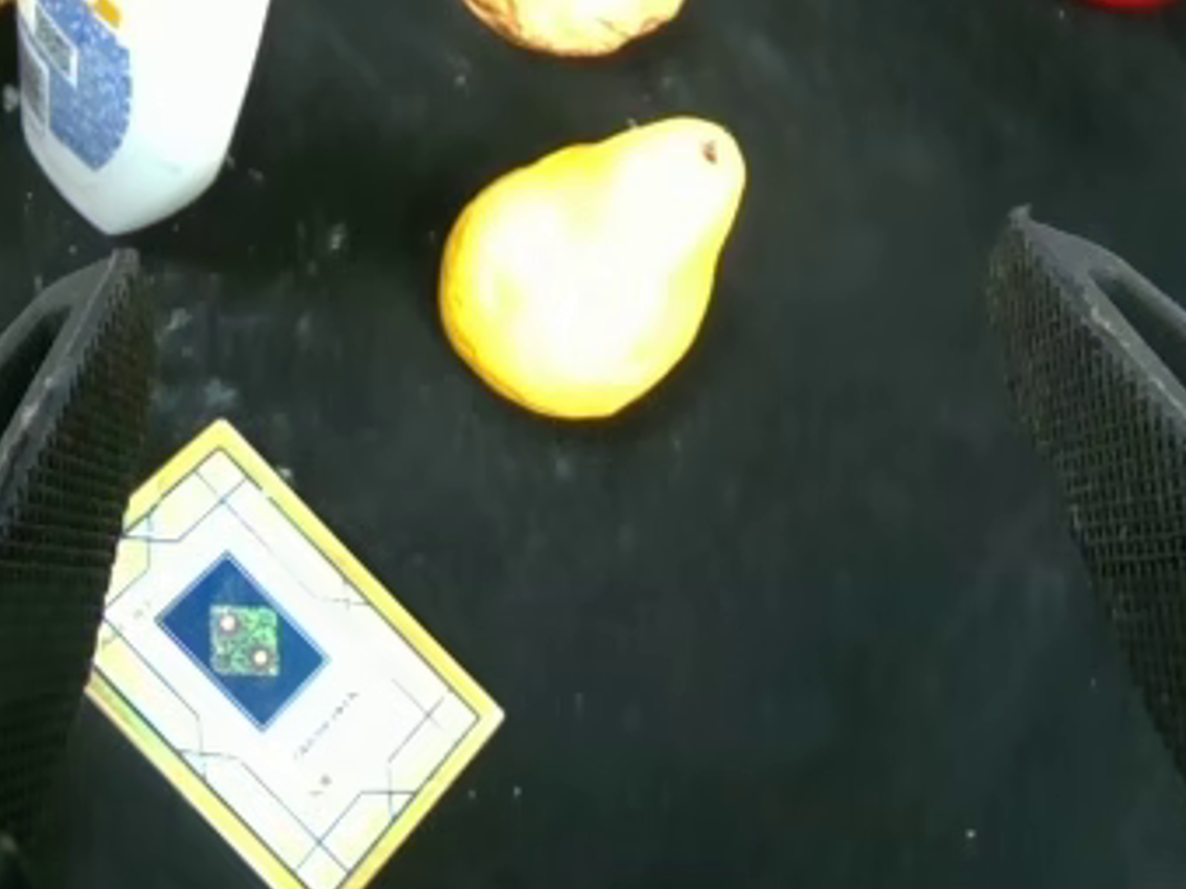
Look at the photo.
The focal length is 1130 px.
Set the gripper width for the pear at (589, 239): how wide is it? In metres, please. about 0.064 metres
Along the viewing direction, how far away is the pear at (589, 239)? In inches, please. about 10.6 inches
